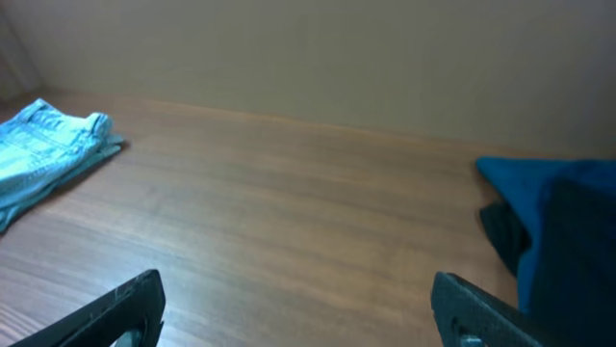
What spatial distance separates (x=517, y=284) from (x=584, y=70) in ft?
1.129

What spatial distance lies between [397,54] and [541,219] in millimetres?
324

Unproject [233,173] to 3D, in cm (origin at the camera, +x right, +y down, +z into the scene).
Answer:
(-12.1, 0.1, 53.0)

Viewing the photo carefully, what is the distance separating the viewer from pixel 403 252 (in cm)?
39.2

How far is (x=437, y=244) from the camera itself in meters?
0.400

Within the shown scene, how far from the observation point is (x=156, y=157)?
0.574 m

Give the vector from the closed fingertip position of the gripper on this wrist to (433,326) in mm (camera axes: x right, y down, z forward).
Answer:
(132, 123, 223)

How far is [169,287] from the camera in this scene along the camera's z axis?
14.21 inches

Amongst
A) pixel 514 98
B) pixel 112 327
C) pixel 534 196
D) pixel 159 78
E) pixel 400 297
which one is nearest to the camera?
pixel 112 327

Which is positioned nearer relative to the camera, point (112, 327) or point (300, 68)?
point (112, 327)

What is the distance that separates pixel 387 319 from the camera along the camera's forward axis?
1.065 ft

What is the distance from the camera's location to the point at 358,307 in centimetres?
33.6

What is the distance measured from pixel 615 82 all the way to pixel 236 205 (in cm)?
58.1

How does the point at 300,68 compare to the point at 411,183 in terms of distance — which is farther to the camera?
the point at 300,68

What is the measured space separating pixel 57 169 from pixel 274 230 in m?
0.370

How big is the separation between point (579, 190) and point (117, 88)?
3.139ft

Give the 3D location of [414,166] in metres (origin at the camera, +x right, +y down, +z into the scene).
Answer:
(0.185, -0.011, 0.529)

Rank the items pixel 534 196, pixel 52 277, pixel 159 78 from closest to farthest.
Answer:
1. pixel 52 277
2. pixel 534 196
3. pixel 159 78

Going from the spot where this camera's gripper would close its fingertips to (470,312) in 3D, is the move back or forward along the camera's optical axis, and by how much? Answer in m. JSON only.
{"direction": "back", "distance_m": 0.020}

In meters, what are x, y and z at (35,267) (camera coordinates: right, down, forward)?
(-0.339, 0.119, 0.389)

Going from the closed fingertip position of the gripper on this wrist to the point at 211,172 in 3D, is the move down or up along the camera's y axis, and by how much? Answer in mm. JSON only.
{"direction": "up", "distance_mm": 36}

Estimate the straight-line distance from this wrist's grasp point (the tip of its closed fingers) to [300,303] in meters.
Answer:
0.270

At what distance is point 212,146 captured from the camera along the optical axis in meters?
0.595

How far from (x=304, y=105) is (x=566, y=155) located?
478mm

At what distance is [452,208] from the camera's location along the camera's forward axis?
0.449 meters

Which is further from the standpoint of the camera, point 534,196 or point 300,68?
point 300,68

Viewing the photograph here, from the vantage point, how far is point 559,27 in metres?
0.432
